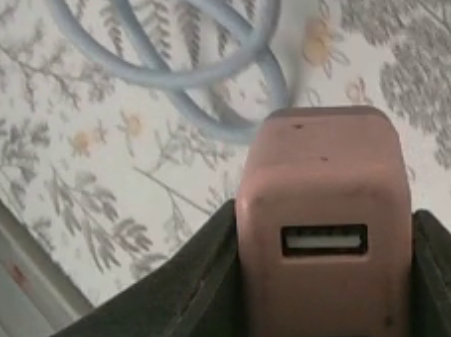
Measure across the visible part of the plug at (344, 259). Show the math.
Actual size: about 2.5 cm
Opposite edges: (240, 263), (411, 257)
Size in the image = sqrt((411 - 240)^2 + (263 - 257)^2) = 171 px
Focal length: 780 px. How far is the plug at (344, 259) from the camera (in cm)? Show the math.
Distance from the camera = focal length * actual size / size in the image = 780 * 2.5 / 171 = 11.4 cm
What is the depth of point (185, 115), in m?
0.310
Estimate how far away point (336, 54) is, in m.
0.280
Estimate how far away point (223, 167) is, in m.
0.315
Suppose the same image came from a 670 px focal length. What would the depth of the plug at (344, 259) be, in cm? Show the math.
Distance from the camera = focal length * actual size / size in the image = 670 * 2.5 / 171 = 9.8 cm
